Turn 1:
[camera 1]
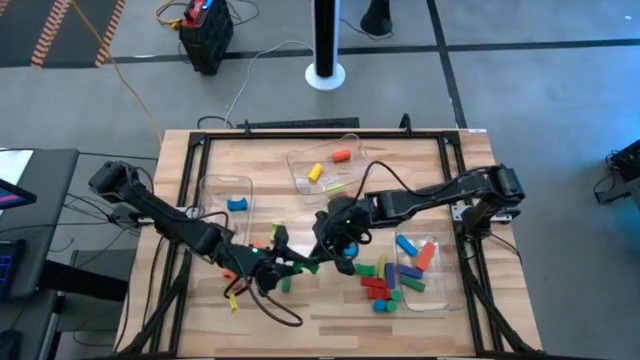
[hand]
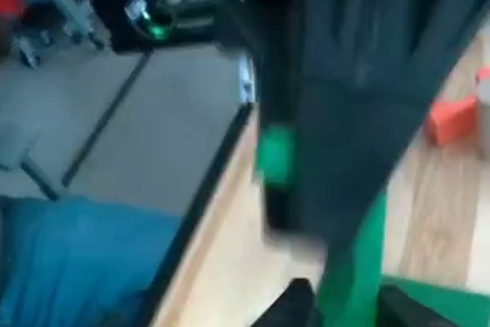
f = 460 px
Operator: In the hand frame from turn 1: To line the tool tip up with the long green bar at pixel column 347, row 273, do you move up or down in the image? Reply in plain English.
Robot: Needs to go up.
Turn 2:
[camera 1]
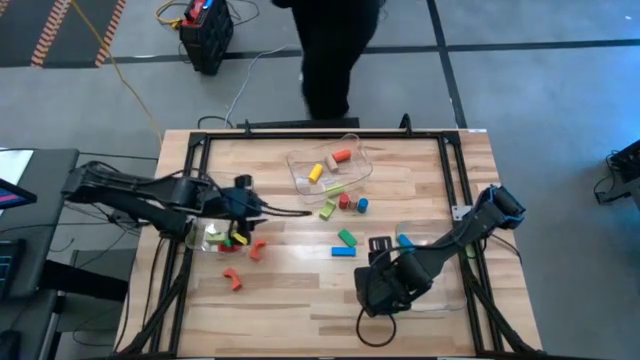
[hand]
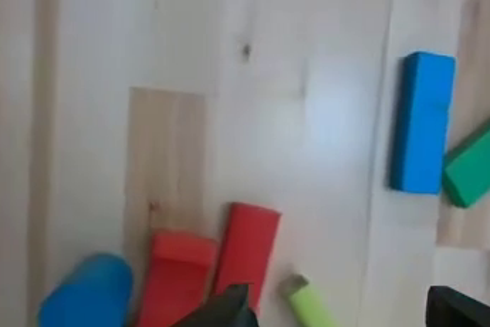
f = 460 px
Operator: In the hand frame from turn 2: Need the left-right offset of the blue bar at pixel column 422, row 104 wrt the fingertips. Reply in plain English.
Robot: Approximately 5.4 centimetres right.
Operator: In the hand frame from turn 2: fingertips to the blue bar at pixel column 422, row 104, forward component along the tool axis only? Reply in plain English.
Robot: That'd be 15.8 centimetres.
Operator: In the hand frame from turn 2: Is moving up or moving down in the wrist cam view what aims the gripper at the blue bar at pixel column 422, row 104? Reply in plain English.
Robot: Nudge it up.
